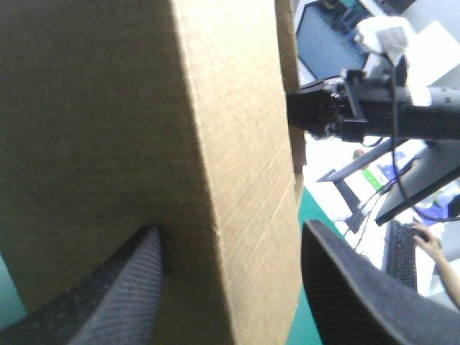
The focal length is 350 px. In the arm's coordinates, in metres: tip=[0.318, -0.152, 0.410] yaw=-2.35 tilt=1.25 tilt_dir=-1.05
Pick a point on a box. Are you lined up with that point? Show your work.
Box: at (142, 107)
Going straight down, the gripper lands at: (226, 251)
Gap right in the image ~ -0.047 m
Gap up in the image ~ 0.024 m
Image right, in the arm's axes = (cos(yaw), sin(yaw)) = (cos(-2.35), sin(-2.35)) = (-0.703, -0.711)
Image up, in the arm's axes = (-sin(yaw), cos(yaw)) = (0.711, -0.703)
Move = gap right * image right + gap up * image up = -0.047 * (-0.703, -0.711) + 0.024 * (0.711, -0.703) = (0.050, 0.017) m
Goal = tip + move = (0.318, -0.152) + (0.050, 0.017) = (0.368, -0.135) m
Length of the move = sqrt(0.050**2 + 0.017**2) = 0.053 m
Lined up (within 0.02 m)? 0.053 >= 0.02, so no
